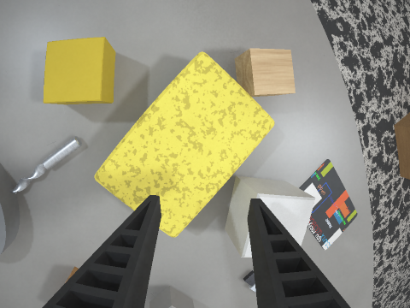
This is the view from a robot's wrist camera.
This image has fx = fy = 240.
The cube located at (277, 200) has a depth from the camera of 14.1 cm.
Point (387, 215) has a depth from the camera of 120.8 cm.
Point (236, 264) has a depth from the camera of 19.6 cm.
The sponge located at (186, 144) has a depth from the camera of 14.0 cm.
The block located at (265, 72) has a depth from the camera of 14.0 cm.
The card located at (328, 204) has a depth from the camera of 20.4 cm.
